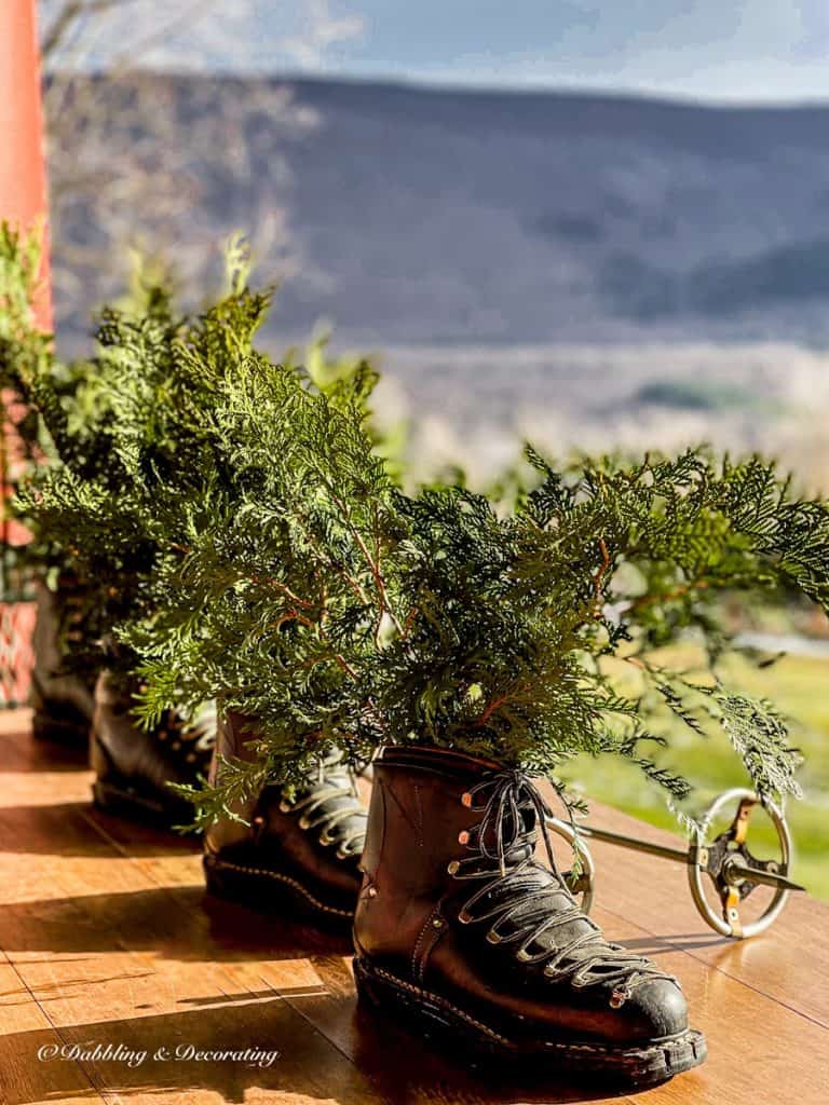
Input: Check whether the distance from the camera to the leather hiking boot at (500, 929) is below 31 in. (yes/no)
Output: No
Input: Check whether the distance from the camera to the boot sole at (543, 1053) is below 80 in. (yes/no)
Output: Yes
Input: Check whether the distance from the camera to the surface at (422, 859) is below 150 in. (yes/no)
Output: Yes
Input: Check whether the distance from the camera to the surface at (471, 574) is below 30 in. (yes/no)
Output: No
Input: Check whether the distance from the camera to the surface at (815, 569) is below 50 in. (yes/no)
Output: No
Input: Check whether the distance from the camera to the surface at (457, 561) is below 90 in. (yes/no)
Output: Yes
